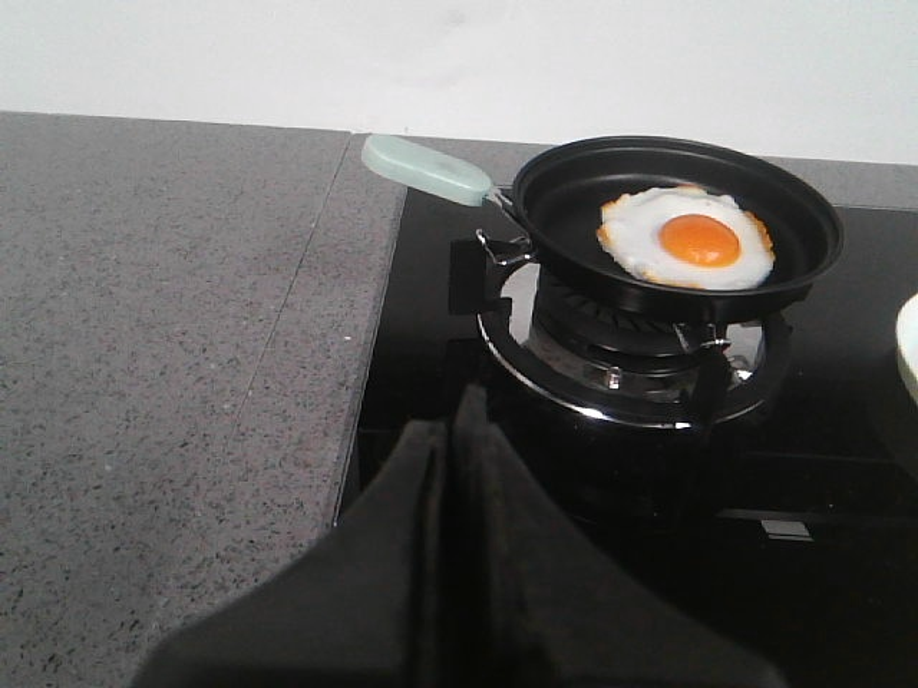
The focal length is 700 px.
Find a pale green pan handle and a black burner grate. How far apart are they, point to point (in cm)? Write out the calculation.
Pale green pan handle: pixel (426, 168), depth: about 34.4 cm
Black burner grate: pixel (631, 346), depth: about 36.4 cm
Difference across the image: about 13.7 cm
Depth difference = 36.4 - 34.4 = 2.0 cm
Distance = sqrt(difference across the image^2 + depth difference^2) = sqrt(13.7^2 + 2.0^2) = 13.8 cm
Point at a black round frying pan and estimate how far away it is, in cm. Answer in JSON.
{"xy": [571, 212], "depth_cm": 40.9}
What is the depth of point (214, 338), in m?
0.400
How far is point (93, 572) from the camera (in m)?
0.282
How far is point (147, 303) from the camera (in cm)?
42.4
